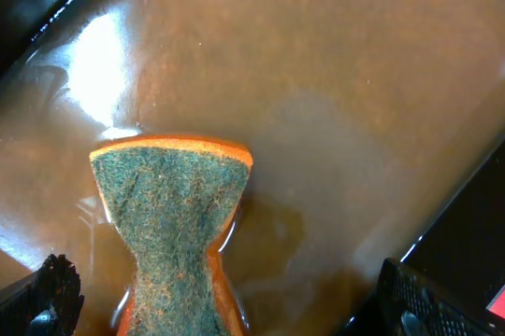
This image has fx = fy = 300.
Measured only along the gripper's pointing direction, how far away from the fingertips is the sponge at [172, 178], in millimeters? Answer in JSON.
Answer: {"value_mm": 16}
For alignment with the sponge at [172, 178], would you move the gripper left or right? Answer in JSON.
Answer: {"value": "left"}
